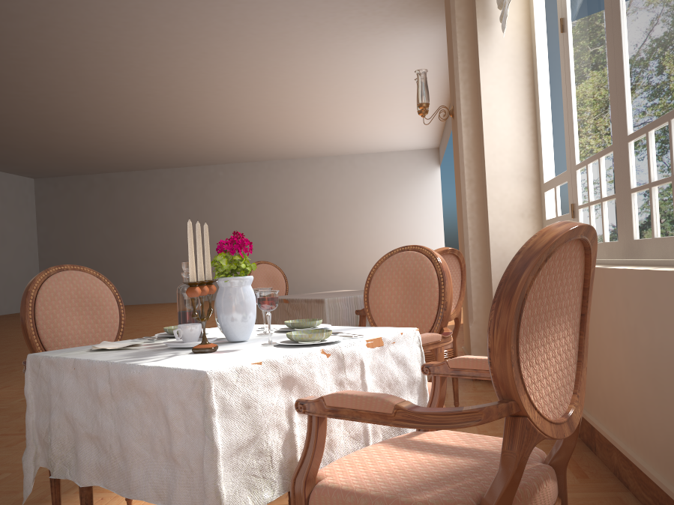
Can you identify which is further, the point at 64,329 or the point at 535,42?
the point at 535,42

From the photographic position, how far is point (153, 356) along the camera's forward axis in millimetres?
1600

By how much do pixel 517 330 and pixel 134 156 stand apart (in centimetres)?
1759

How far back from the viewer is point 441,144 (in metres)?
17.8

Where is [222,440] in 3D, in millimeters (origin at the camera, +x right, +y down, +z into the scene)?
(-230, 378, 1327)

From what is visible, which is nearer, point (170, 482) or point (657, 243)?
point (170, 482)

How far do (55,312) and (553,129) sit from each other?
2.96 meters

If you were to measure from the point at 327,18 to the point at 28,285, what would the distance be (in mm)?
6962

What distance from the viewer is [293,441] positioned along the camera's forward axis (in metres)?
1.47

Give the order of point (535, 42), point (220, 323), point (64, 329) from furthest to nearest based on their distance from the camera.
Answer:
point (535, 42)
point (64, 329)
point (220, 323)

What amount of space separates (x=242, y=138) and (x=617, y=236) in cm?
1377

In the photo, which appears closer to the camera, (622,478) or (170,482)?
(170,482)

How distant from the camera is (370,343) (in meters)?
1.73

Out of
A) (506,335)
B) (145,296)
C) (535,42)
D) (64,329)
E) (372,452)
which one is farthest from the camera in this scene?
(145,296)

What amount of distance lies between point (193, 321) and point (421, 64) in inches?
381

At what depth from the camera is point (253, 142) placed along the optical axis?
54.4 ft

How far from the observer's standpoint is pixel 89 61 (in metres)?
9.65

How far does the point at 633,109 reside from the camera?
2588mm

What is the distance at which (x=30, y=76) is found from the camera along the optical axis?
1015 cm

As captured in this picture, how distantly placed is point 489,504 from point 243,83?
35.3ft

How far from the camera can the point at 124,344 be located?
1812mm

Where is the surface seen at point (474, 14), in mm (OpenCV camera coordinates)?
(938, -1618, 4548)

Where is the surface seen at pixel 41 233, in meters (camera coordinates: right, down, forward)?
(-9.00, -0.58, 20.26)
